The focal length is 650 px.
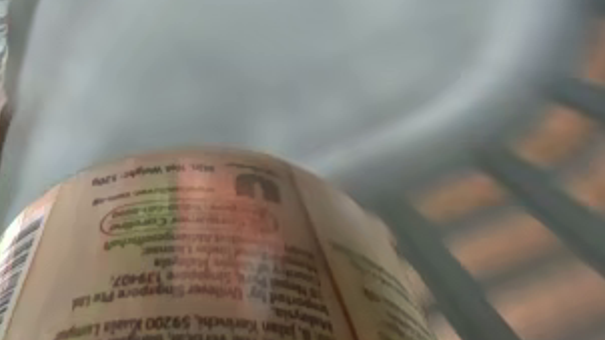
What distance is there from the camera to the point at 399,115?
19.9cm

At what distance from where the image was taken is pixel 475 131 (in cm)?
20.0

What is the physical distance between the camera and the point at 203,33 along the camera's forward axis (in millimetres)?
178

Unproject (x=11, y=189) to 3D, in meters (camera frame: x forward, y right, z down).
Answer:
(0.181, -0.086, 0.006)

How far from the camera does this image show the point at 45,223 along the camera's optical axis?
0.08 meters

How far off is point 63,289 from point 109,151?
4.86 inches

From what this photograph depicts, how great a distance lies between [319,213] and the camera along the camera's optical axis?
0.08 meters

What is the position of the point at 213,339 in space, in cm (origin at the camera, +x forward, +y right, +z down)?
(6.1, -0.9, 1.6)

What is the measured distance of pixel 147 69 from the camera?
0.583 feet

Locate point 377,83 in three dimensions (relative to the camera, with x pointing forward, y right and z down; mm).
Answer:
(195, 21, -25)

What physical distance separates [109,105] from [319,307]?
12.8 cm

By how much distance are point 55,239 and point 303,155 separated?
129 mm

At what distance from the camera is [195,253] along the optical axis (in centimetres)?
6.9

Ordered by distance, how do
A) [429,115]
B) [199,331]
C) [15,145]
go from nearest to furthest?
[199,331] < [15,145] < [429,115]

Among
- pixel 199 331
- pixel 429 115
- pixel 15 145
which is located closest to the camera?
pixel 199 331

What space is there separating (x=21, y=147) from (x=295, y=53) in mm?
83

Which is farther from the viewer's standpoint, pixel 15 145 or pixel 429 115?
pixel 429 115

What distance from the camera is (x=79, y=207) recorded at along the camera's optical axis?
0.08 m

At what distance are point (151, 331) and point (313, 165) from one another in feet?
0.46

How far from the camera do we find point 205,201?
0.08 meters

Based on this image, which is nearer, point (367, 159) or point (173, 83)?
point (173, 83)

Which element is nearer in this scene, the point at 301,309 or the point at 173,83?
the point at 301,309

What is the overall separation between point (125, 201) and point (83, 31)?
0.11 metres
